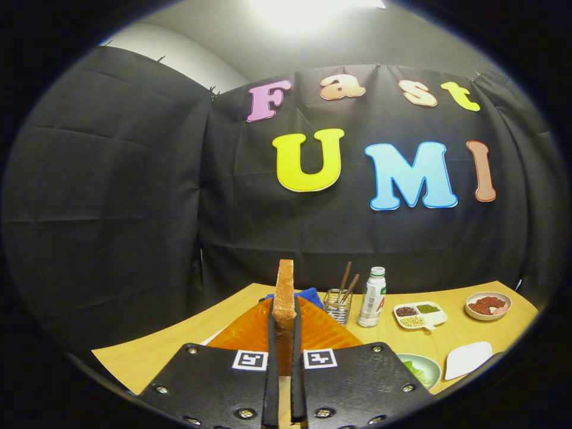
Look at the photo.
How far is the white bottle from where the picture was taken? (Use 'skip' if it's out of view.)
0.415 metres.

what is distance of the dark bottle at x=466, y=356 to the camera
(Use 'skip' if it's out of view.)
skip

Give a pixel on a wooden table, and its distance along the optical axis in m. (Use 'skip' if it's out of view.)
x=167, y=348, 0.281 metres

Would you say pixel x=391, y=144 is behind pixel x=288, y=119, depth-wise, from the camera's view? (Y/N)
N

